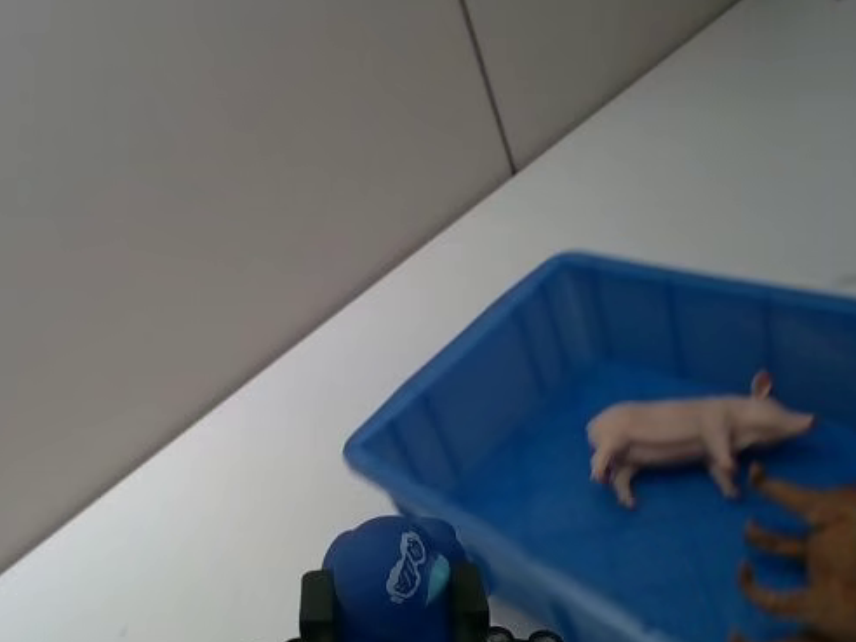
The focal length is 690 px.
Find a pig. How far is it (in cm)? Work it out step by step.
Pixel: (698, 434)
Edge pixels: (591, 469), (813, 421)
Size in pixels = √((813 - 591)² + (469 - 421)²) = 227 px
Real size ≈ 9.5 cm
Distance = focal length · real size / size in pixels = 690 · 9.5 / 227 = 28.9 cm
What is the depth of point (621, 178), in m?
0.560
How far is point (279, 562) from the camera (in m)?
0.380
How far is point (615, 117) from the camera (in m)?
0.656
